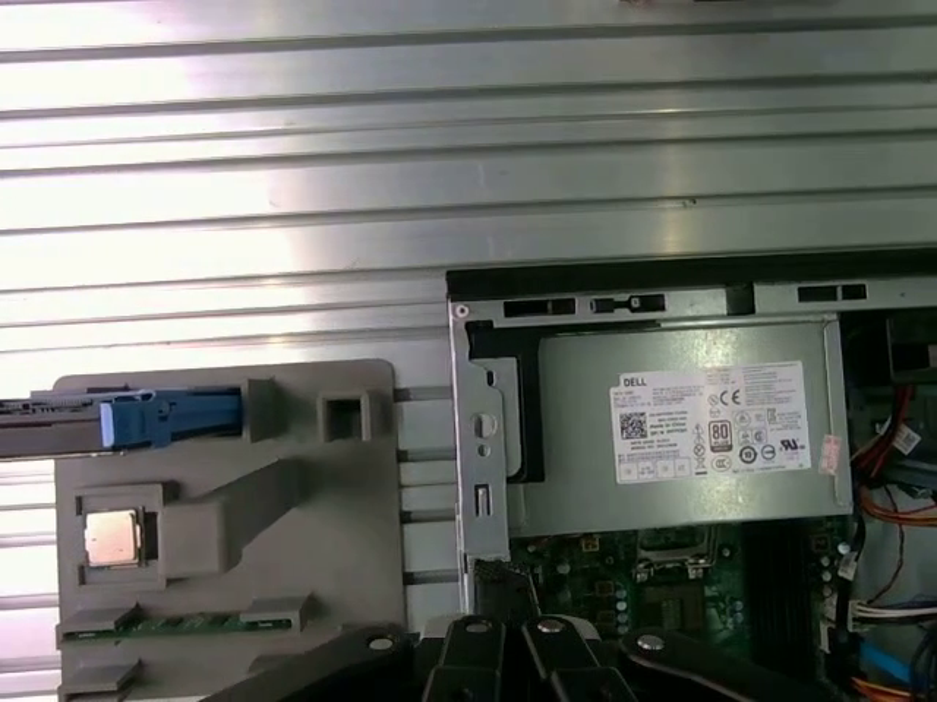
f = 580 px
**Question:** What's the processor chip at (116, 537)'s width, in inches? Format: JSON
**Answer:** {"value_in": 1.3}

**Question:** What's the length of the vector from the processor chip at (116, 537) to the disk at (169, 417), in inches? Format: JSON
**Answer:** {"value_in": 6.1}

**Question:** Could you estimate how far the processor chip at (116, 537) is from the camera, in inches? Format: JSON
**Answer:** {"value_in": 13.8}

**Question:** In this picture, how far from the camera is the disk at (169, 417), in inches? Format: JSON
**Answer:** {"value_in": 9.9}

